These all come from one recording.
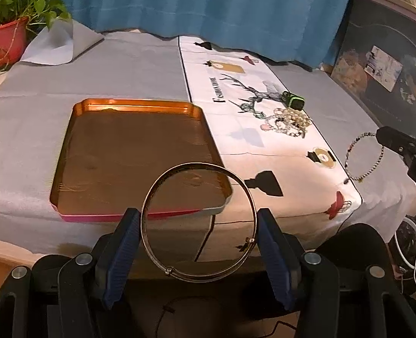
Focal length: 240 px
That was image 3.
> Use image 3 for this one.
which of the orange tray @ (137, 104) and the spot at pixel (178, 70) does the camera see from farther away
the spot at pixel (178, 70)
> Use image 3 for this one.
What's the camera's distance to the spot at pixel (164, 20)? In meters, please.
about 0.661 metres
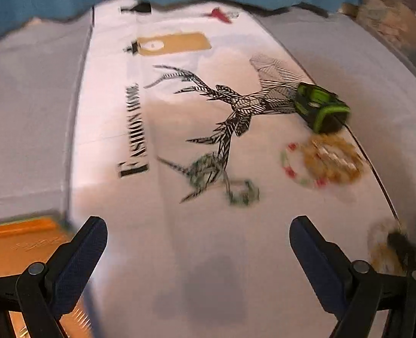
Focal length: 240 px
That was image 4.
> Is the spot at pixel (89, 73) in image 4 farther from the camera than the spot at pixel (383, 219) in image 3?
no
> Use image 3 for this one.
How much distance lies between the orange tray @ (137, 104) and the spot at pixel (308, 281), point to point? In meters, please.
about 0.443 metres
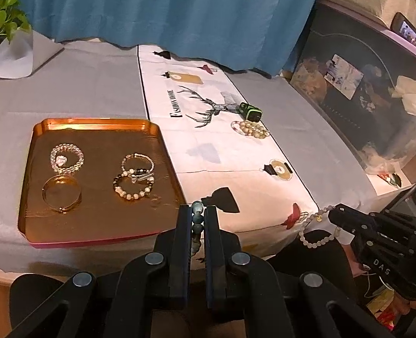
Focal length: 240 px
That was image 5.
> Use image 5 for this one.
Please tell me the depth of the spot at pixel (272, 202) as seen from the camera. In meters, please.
about 0.445 metres
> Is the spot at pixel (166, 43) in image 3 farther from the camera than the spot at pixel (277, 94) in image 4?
yes
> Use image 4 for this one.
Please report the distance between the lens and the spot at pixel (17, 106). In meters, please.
about 0.238 metres
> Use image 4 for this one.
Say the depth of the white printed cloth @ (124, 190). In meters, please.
about 0.196 metres
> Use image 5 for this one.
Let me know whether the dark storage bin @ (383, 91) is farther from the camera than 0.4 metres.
yes
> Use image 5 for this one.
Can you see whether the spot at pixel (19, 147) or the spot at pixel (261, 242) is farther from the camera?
the spot at pixel (261, 242)
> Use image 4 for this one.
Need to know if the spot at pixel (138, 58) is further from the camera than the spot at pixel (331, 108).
yes
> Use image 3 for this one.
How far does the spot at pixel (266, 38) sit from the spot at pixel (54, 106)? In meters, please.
about 0.710 metres
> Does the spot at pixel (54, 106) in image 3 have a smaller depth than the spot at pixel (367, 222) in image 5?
no
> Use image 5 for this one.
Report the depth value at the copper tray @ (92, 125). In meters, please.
about 0.421 metres
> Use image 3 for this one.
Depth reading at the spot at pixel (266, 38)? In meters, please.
about 0.728 metres
